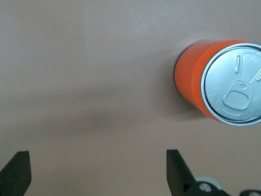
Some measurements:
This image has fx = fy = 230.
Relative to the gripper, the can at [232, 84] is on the right.
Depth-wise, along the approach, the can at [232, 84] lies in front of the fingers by 28.9 cm.
